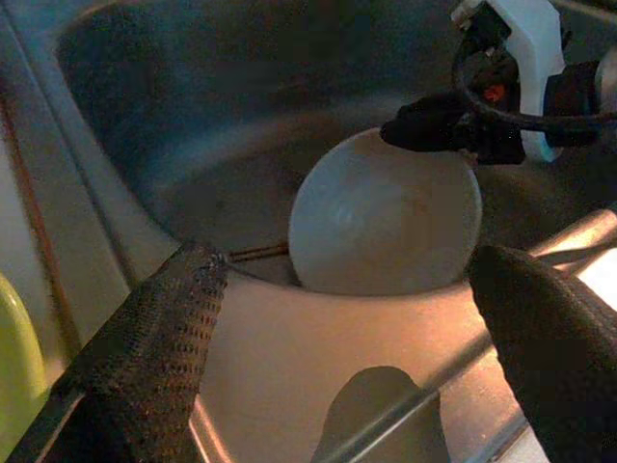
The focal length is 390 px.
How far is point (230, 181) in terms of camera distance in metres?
0.43

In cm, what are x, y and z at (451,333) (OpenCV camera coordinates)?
(4.6, 3.3, 13.1)

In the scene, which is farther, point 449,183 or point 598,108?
point 449,183

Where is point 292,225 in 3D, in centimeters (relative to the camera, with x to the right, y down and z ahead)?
(-1.7, -0.7, 34.7)

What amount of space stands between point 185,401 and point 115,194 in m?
0.13

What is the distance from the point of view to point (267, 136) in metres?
0.47

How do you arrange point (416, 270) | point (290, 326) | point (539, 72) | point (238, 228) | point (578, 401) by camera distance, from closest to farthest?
point (578, 401), point (290, 326), point (539, 72), point (416, 270), point (238, 228)

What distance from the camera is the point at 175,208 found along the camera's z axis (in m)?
0.41

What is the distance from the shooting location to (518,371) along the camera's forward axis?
8.0cm

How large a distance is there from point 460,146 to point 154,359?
245 mm

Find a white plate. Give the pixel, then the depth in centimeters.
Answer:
(385, 211), 32.8 centimeters

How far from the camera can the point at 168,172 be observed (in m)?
0.42

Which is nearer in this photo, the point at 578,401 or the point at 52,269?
the point at 578,401

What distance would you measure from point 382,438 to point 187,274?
7.4 centimetres

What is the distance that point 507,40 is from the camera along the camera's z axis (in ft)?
0.67

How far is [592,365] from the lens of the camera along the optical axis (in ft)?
0.20

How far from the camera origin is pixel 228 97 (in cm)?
43.7

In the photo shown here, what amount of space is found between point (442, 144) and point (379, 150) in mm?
67
